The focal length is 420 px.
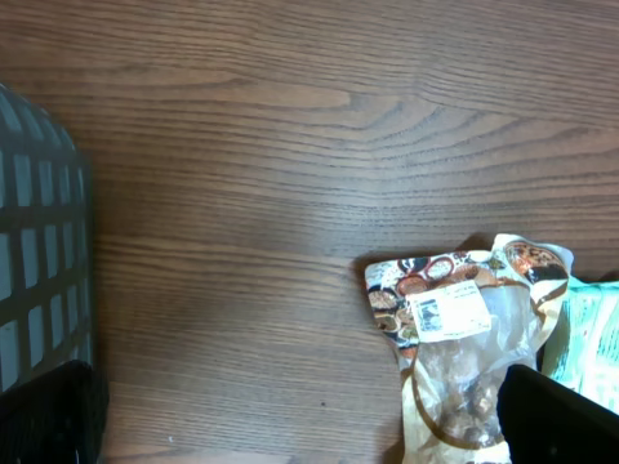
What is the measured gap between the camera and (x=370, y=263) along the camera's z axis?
0.323 meters

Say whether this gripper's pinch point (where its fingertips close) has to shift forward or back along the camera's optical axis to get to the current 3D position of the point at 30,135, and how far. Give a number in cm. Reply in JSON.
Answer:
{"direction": "forward", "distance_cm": 11.0}

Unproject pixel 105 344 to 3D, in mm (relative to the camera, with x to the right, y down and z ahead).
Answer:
(-156, 86, 314)

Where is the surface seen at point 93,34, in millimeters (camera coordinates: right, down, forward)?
(-154, -141, 294)

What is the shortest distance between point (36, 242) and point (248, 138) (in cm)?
15.7

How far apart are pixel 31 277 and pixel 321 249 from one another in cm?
18.8

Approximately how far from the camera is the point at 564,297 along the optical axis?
306mm

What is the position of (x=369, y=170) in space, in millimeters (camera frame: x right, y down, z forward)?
(45, -46, 317)

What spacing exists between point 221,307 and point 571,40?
0.336 m

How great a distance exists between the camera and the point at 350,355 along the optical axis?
12.93 inches

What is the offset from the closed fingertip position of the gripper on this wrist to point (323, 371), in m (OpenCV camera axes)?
(0.013, 0.076, 0.233)

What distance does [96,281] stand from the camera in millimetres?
309

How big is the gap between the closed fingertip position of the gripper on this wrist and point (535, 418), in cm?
4.9

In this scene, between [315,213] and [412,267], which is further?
[315,213]

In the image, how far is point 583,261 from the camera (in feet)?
1.106

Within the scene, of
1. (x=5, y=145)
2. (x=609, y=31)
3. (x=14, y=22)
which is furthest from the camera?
(x=609, y=31)

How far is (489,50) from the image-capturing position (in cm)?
31.7

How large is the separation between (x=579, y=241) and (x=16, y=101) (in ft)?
1.287

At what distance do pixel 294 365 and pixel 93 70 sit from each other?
0.265 meters

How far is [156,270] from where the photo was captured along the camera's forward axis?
312 mm

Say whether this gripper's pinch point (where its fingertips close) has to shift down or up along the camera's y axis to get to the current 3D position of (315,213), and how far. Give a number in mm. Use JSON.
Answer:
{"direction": "up", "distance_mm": 48}

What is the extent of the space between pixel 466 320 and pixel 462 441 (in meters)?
0.094

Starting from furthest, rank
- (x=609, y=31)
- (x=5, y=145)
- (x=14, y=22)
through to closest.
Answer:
(x=609, y=31) > (x=14, y=22) > (x=5, y=145)

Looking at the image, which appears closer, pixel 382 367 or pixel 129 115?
pixel 129 115

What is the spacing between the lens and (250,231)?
314mm

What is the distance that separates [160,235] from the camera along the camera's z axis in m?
0.310
